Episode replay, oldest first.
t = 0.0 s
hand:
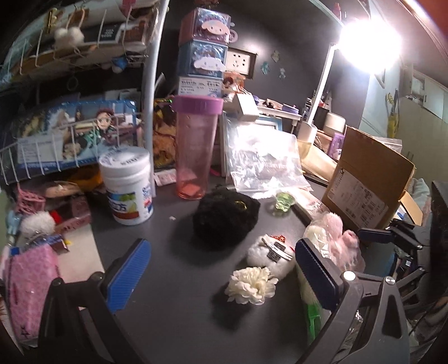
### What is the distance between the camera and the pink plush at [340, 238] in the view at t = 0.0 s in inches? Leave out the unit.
7.2

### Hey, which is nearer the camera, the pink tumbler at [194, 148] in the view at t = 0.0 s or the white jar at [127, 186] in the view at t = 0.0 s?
white jar

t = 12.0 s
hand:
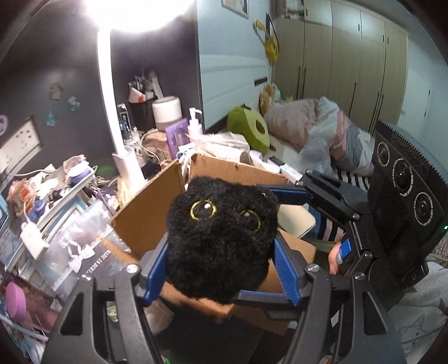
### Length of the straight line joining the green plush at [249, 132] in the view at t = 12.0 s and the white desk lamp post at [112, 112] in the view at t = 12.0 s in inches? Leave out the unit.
24.7

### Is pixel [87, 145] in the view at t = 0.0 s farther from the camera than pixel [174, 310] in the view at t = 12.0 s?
No.

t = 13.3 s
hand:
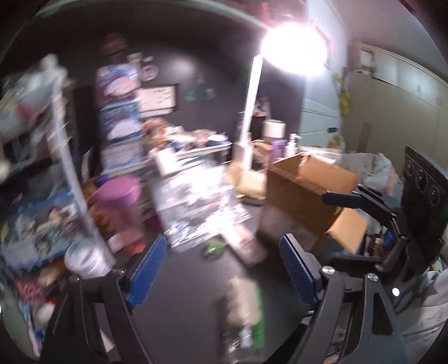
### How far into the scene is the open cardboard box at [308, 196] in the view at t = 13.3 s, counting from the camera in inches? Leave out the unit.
10.0

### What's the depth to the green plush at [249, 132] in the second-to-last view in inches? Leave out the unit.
31.1

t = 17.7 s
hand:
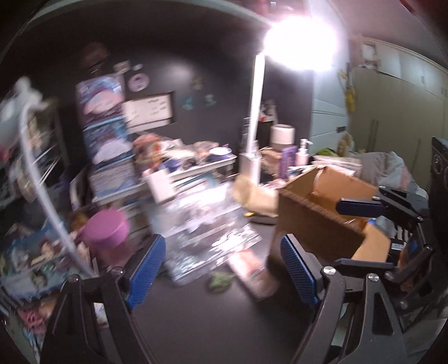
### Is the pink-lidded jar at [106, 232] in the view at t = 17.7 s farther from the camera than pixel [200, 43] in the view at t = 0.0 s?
No.

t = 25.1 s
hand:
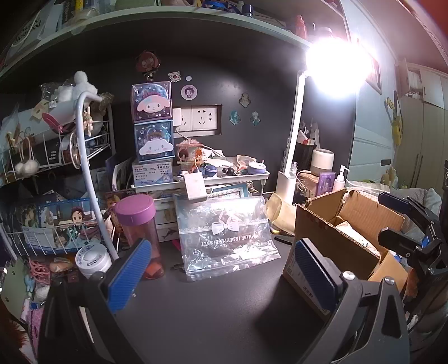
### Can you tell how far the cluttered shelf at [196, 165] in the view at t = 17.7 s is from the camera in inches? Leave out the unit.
15.3

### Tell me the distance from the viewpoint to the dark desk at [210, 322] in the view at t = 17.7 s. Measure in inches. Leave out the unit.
8.8

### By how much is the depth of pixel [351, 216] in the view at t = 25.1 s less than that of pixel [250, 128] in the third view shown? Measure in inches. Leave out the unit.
16.9

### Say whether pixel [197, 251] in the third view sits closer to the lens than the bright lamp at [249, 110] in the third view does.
Yes.

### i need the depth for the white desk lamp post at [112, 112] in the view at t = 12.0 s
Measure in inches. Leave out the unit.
11.6

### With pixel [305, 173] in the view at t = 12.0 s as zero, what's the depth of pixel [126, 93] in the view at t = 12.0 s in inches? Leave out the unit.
10.6

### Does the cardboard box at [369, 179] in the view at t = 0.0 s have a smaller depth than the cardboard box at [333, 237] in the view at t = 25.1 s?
No.

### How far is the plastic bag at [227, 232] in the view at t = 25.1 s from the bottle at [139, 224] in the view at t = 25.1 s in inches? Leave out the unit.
7.8

